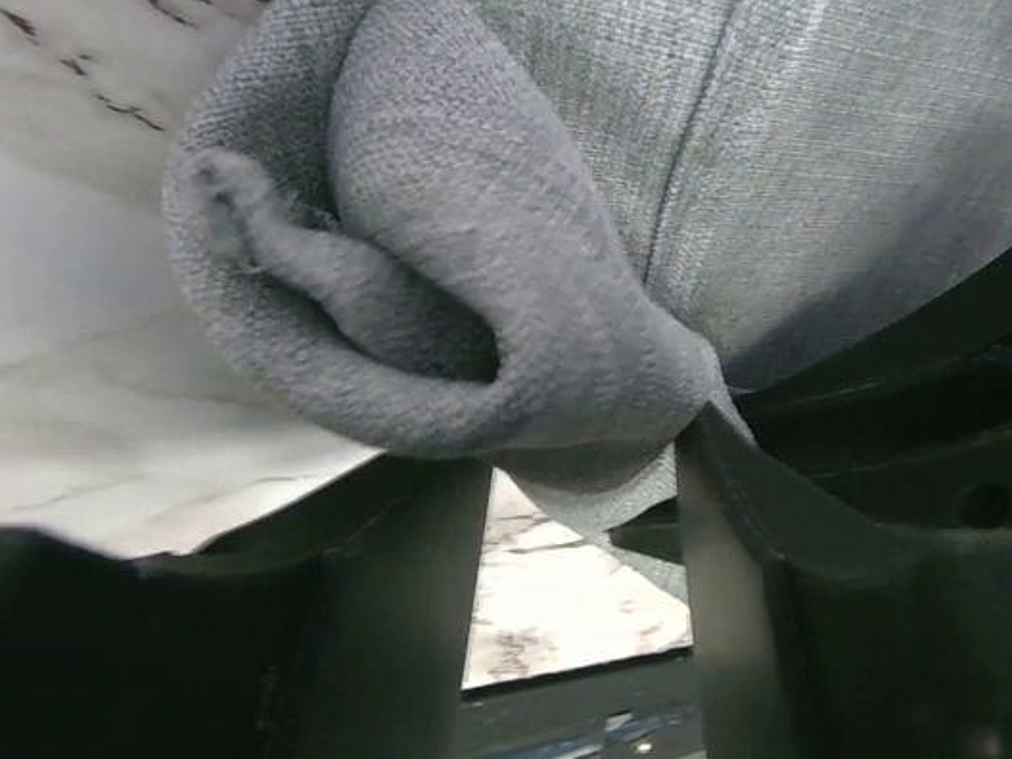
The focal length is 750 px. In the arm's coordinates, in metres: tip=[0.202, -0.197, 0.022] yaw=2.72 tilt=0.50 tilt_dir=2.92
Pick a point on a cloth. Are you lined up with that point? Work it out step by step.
Cloth: at (623, 125)
Going straight down, the gripper lands at: (582, 402)
Error right in the image ~ 0.013 m
Error up in the image ~ 0.054 m
Image right, in the arm's axes = (cos(yaw), sin(yaw)) = (cos(2.72), sin(2.72)) = (-0.912, 0.409)
Image up, in the arm's axes = (-sin(yaw), cos(yaw)) = (-0.409, -0.912)
Move = error right * image right + error up * image up = 0.013 * (-0.912, 0.409) + 0.054 * (-0.409, -0.912) = (-0.034, -0.044) m
Target = tip + move = (0.202, -0.197) + (-0.034, -0.044) = (0.168, -0.241) m
Distance to move = sqrt((-0.034)**2 + (-0.044)**2) = 0.056 m
Lined up (within 0.02 m)? 0.056 >= 0.02, so no
